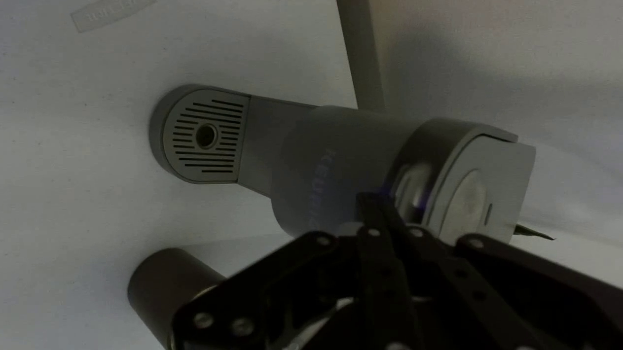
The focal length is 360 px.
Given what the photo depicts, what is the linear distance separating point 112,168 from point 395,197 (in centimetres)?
28.6

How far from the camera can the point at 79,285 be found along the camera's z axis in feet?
1.193

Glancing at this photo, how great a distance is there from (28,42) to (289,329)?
1.048ft

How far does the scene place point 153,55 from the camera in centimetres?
35.8

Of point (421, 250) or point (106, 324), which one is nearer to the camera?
point (421, 250)

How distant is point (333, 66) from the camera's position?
0.554 meters

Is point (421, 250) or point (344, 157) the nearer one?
point (421, 250)

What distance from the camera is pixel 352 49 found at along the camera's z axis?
82.1 centimetres

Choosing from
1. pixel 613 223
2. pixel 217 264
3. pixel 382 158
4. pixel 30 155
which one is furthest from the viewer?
pixel 613 223

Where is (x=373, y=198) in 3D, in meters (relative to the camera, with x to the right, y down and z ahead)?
(0.028, 0.010, 0.161)

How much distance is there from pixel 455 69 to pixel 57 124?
2.136 ft

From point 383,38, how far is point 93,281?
0.663 metres

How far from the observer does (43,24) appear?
0.290 meters

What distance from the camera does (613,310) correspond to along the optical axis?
9.1 centimetres

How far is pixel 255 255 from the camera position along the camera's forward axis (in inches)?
21.20

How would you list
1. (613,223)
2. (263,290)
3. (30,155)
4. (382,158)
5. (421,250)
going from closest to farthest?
(263,290), (421,250), (382,158), (30,155), (613,223)

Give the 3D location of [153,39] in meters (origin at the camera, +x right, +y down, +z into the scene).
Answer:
(-0.155, -0.132, 0.354)

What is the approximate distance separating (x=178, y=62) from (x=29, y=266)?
237 mm

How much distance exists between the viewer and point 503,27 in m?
0.607

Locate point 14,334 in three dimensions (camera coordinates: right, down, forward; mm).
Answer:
(-273, 147, 333)

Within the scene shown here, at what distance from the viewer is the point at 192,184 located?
1.409 feet

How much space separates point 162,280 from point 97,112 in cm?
18.2

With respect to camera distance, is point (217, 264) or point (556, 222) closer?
point (217, 264)
